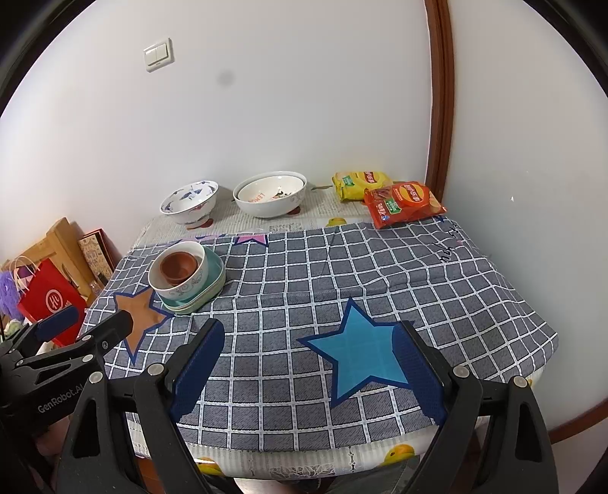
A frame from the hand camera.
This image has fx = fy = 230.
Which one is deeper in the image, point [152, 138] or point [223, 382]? point [152, 138]
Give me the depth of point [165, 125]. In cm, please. 51.6
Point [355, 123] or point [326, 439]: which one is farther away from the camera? point [355, 123]
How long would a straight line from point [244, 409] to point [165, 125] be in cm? 73.6
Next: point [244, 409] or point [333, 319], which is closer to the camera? point [244, 409]
